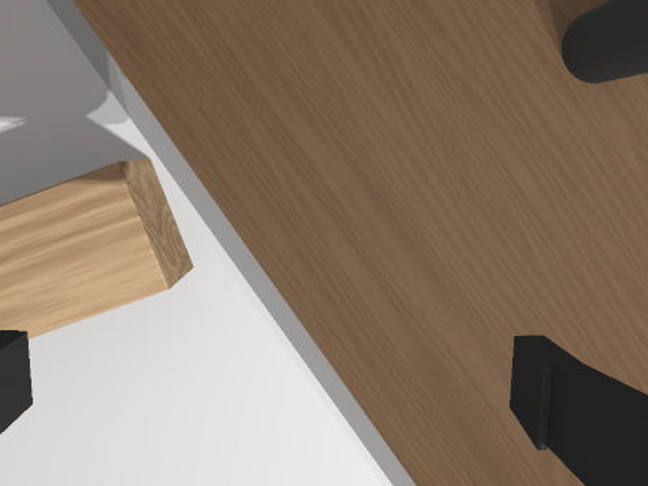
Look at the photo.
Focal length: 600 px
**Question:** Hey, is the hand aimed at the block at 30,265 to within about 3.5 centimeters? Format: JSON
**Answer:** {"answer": false}

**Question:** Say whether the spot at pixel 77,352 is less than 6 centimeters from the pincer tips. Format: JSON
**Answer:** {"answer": false}

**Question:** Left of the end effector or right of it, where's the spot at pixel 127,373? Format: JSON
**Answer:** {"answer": "left"}

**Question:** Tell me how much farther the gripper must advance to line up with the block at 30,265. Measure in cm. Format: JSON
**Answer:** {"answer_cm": 2.5}

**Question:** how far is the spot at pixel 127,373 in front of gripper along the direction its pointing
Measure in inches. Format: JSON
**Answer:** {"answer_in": 2.0}

